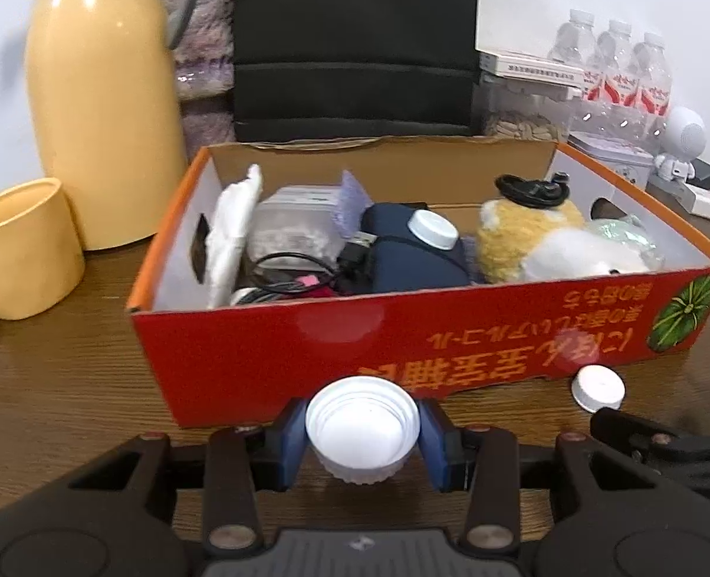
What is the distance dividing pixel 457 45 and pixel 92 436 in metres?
0.453

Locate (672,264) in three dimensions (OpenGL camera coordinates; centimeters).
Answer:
(22.1, 1.9, -24.7)

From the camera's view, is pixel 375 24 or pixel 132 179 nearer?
pixel 132 179

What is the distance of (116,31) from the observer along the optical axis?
25.8cm

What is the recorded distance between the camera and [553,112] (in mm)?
426

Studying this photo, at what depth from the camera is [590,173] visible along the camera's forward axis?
1.107 feet

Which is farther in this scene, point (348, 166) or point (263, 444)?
point (348, 166)

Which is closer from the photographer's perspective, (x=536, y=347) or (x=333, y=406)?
(x=333, y=406)

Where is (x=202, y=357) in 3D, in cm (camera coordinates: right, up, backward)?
(-6.1, -2.7, -16.5)

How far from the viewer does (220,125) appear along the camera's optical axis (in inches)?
18.28

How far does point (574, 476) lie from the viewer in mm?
73

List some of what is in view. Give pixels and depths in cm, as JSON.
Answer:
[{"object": "upturned white bottle cap", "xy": [362, 428], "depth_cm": 13.7}, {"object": "dark blue pouch", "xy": [410, 257], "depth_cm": 23.5}, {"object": "red cardboard box", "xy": [421, 328], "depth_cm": 17.4}, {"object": "plush toy", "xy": [533, 239], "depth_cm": 23.8}]

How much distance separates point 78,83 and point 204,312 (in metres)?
0.255

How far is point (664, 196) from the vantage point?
49.8 cm

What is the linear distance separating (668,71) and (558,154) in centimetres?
31.2

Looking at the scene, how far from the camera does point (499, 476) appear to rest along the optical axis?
7.7cm

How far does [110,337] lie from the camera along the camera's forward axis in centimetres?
24.7

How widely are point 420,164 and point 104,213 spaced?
27.5 centimetres
